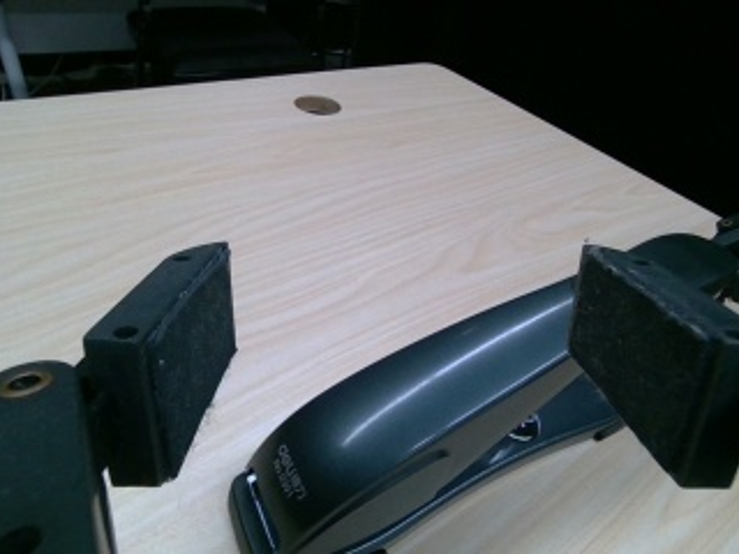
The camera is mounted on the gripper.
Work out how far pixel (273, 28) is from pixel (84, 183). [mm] 1053 mm.
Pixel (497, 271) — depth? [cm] 35.5 cm.
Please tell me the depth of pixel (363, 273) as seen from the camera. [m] 0.330 m.
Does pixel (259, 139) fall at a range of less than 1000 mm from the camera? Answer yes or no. Yes.
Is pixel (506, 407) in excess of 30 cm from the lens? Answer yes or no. No.
